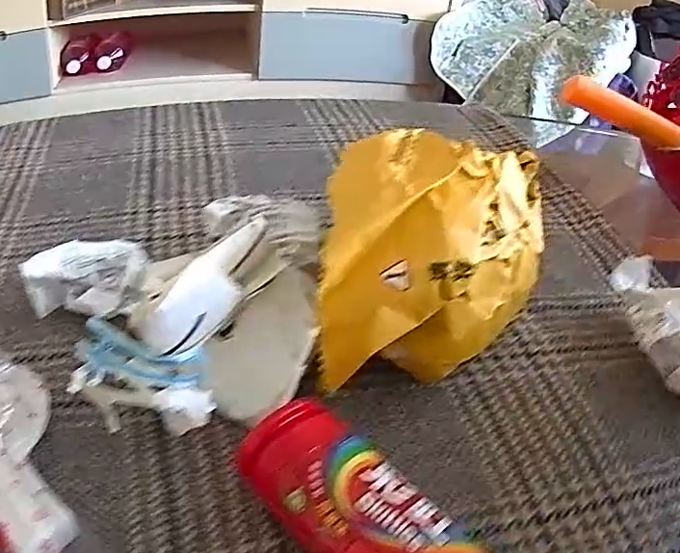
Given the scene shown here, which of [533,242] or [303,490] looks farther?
[533,242]

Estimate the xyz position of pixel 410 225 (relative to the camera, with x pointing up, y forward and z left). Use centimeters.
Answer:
(1.7, 19.2, -2.3)

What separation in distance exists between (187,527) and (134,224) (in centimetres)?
17.9

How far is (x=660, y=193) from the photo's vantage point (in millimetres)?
435

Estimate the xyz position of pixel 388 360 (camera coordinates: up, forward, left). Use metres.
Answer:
(-0.034, 0.238, -0.020)

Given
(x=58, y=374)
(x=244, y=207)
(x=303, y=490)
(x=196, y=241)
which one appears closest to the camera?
(x=303, y=490)

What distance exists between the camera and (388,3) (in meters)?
1.353

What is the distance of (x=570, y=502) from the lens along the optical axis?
0.190m

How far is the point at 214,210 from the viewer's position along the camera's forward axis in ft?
0.788

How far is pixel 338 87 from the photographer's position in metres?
1.470

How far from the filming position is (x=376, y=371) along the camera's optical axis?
231mm

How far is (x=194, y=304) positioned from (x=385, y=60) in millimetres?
1396

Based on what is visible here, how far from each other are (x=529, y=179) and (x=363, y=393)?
0.377 feet

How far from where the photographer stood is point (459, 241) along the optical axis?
0.188m

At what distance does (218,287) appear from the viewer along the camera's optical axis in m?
0.187

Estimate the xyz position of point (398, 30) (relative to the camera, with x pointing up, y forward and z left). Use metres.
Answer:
(0.627, 1.404, -0.143)

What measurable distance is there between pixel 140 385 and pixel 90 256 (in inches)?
3.33

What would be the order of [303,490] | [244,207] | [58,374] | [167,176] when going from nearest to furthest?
[303,490] → [58,374] → [244,207] → [167,176]

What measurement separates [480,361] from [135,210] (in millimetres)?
196

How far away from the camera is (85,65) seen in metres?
1.365

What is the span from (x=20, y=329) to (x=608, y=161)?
438 millimetres

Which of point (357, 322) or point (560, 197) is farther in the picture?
point (560, 197)
